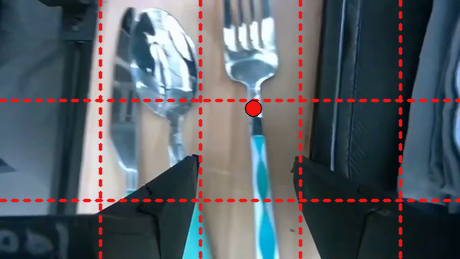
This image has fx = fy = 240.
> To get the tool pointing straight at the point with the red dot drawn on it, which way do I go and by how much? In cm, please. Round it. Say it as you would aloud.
Right: zero centimetres, up: two centimetres.
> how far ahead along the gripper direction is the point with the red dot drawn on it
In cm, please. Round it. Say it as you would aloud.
Three centimetres.
